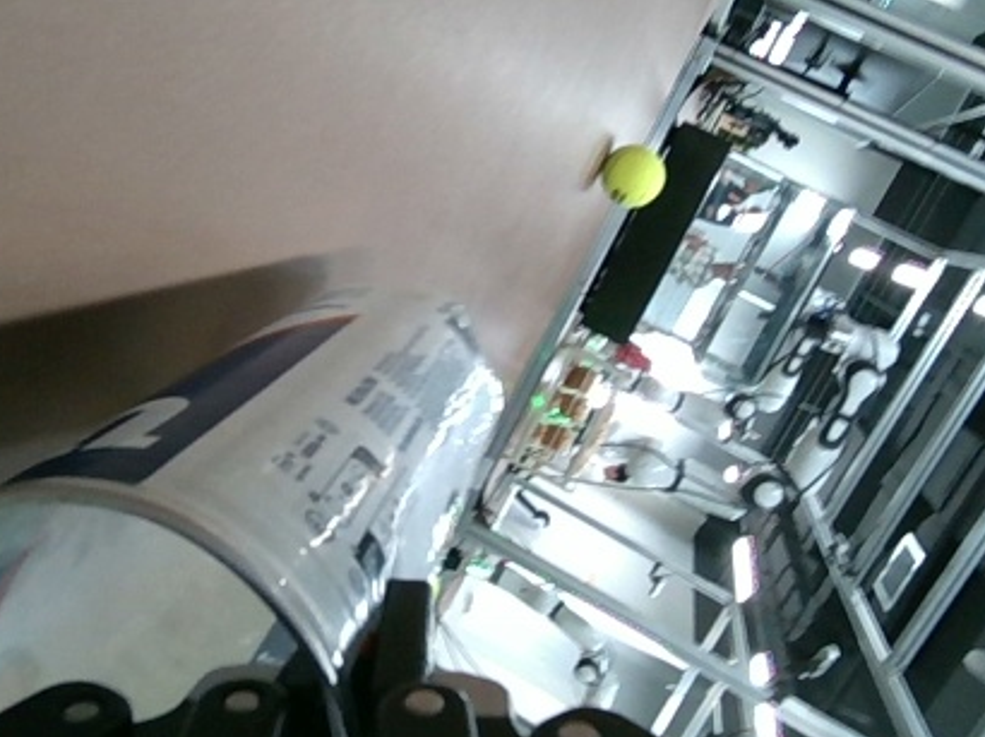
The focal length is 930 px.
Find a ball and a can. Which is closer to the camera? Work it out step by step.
Ball: pixel (635, 171), depth ≈ 101.5 cm
Can: pixel (229, 526), depth ≈ 12.6 cm
Compare the depths: 12.6 < 101.5
Closer: can
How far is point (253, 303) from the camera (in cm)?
26.3
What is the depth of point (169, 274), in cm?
20.7
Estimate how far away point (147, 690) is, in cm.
18.0
